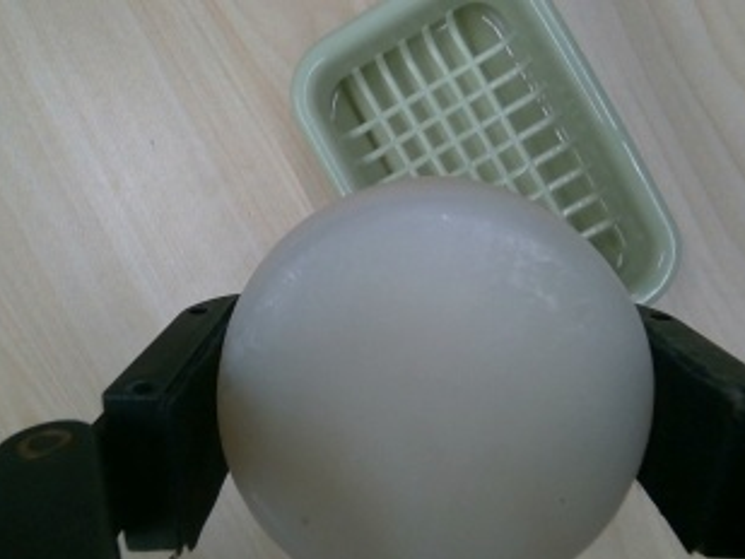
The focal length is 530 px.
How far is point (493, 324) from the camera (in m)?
0.071
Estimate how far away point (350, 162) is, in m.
0.173
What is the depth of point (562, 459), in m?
0.074
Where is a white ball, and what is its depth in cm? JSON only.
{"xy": [435, 381], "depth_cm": 7.2}
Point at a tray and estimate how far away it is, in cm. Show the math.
Location: (485, 109)
Edges: (312, 49), (647, 171)
Apparent span = √((647 - 312)² + (171 - 49)²) = 357 px
Physical span ≈ 11.0 cm
Distance from the camera = focal length × physical span / apparent span = 530 × 11.0 / 357 = 16.3 cm
